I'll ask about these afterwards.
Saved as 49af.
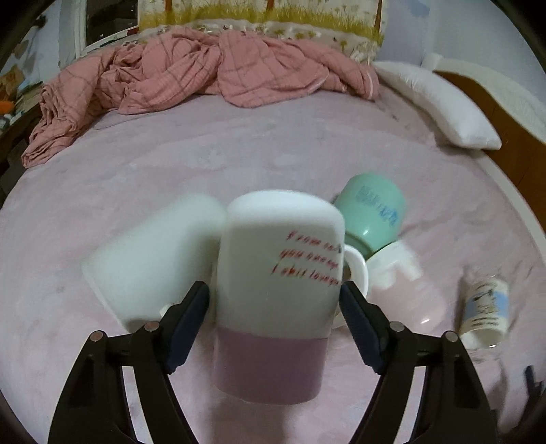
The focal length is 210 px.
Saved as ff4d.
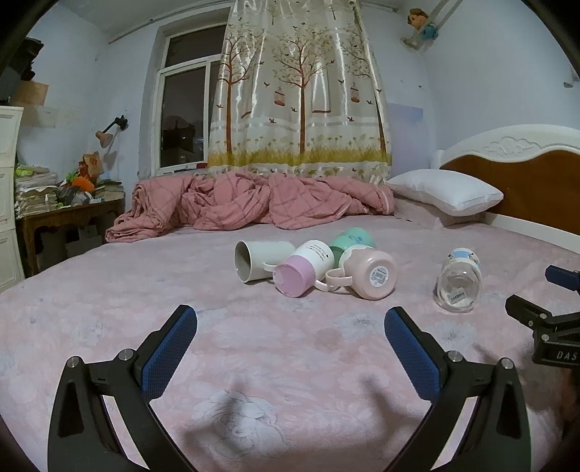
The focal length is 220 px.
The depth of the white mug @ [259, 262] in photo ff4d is 15.5 in.
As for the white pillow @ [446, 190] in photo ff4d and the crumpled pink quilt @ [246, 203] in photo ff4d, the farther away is the crumpled pink quilt.
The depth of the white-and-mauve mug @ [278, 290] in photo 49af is 3.6 in.
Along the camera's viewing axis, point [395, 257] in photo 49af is 6.7 in out.
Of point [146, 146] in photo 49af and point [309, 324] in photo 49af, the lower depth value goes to point [309, 324] in photo 49af.
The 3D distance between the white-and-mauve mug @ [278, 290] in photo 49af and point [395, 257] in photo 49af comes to 5.4 in.
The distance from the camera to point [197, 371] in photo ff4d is 6.9 in.
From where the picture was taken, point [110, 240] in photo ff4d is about 32.0 in away.
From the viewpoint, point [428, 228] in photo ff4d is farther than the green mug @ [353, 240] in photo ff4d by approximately 15.5 in.
